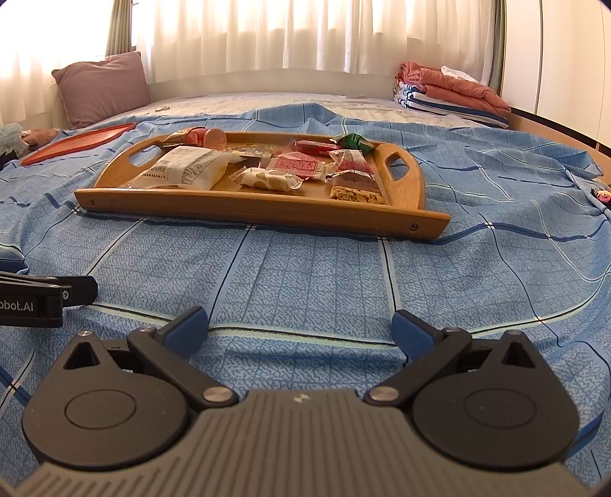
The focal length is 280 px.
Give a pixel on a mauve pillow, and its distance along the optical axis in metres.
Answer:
[101, 86], 1.046 metres

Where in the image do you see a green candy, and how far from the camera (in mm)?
(353, 140), 383 mm

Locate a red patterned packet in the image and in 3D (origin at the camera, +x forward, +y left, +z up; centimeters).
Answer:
(298,166), at (31.0, 0.4, 8.5)

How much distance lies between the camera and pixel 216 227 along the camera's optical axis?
0.749 ft

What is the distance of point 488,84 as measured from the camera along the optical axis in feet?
4.151

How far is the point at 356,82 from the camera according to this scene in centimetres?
141.3

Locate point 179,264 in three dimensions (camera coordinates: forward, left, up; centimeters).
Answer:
(18.5, 8.5, -1.4)

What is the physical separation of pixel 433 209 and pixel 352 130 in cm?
31.1

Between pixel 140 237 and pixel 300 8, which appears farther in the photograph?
pixel 300 8

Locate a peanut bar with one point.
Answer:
[357,191]

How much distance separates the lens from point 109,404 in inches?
1.74

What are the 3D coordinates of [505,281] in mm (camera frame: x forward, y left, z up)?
(169, -148, -28)

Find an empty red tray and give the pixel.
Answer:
[76, 143]

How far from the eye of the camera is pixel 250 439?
4.3 cm

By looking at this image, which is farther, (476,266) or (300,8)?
(300,8)

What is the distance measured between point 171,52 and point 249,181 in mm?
1706

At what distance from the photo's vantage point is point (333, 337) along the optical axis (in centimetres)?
14.1

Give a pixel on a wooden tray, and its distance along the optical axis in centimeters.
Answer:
(248, 208), 22.7 centimeters

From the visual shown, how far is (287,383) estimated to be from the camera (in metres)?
0.116

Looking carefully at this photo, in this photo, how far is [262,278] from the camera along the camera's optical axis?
178 mm

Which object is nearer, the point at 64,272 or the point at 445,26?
the point at 64,272

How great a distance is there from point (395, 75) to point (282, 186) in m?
1.542

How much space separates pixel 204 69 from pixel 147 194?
159.9 cm
